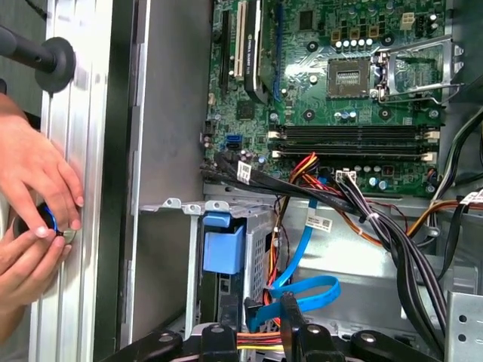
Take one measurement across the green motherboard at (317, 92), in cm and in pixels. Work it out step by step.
Actual size ≈ 24.0 cm
Edges: (209, 87), (441, 98)
Size in pixels = √((441 − 209)² + (98 − 87)²) = 232 px
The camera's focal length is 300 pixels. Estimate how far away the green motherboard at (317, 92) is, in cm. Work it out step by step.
Depth = focal length × actual size / size in pixels = 300 × 24.0 / 232 = 31.0 cm
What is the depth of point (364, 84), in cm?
30.2
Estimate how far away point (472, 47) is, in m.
0.241
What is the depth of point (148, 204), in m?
0.236
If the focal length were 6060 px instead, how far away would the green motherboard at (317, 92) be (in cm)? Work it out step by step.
Depth = focal length × actual size / size in pixels = 6060 × 24.0 / 232 = 626.9 cm
